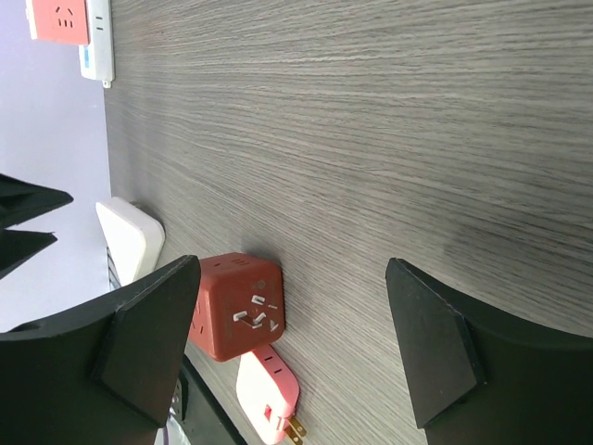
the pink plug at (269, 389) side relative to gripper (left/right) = left
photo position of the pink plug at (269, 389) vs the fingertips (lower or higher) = lower
